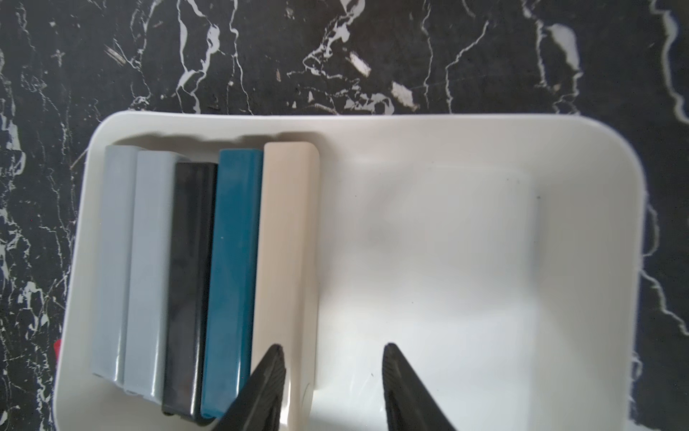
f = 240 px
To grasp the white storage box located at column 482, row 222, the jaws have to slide right.
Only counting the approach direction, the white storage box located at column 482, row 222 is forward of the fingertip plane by 2 in.
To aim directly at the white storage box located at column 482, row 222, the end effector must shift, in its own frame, up.
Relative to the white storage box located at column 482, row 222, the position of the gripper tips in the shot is lower.
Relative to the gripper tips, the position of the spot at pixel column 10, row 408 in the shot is lower.
